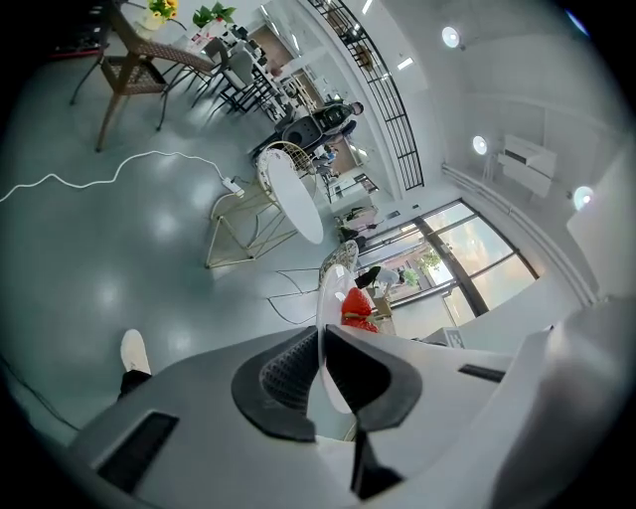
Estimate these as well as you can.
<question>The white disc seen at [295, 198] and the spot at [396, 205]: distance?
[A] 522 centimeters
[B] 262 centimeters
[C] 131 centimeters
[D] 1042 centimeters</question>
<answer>[A]</answer>
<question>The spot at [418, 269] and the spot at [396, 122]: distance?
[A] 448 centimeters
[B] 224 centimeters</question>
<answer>[A]</answer>
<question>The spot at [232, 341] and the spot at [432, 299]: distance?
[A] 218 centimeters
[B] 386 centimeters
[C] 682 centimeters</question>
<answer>[B]</answer>
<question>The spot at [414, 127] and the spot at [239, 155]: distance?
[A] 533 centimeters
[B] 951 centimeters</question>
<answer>[A]</answer>
